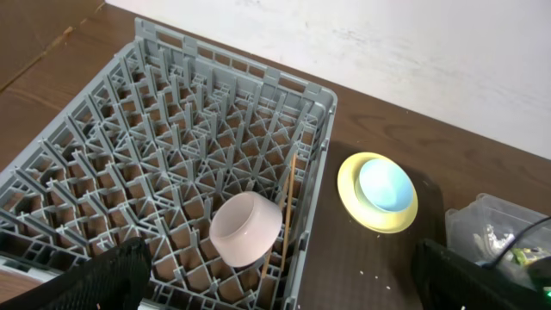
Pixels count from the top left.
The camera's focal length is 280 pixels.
Determine whether the white cup at (245, 226) is within 0.7 m of the end-effector fingertips. Return a boolean.

True

